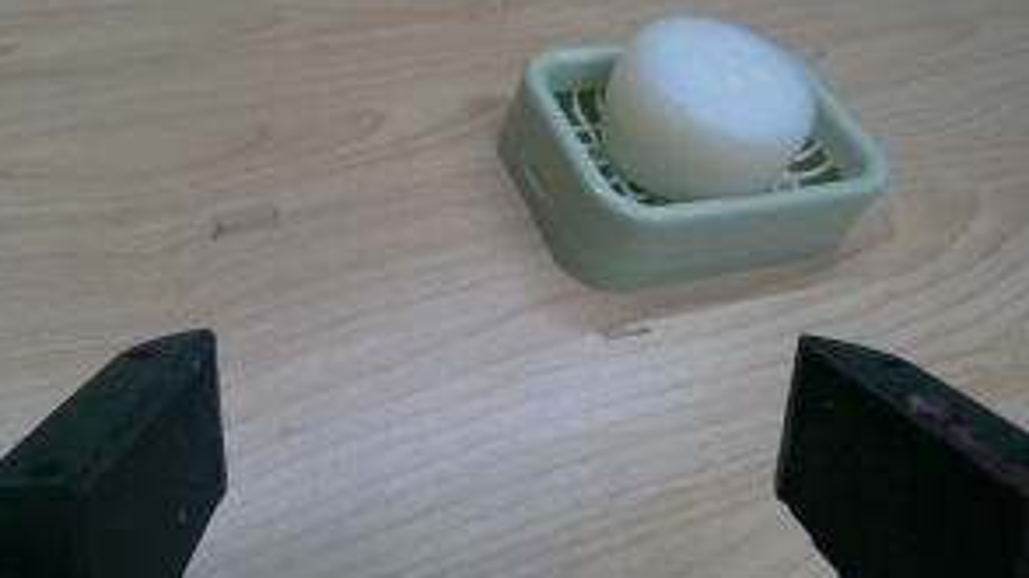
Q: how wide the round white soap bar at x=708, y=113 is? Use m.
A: 0.064 metres
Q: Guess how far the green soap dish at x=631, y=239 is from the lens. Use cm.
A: 23.3 centimetres
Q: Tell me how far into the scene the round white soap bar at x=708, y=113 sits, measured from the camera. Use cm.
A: 23.2 centimetres
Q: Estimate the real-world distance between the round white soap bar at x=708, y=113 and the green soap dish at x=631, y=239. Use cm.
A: 4.5 centimetres
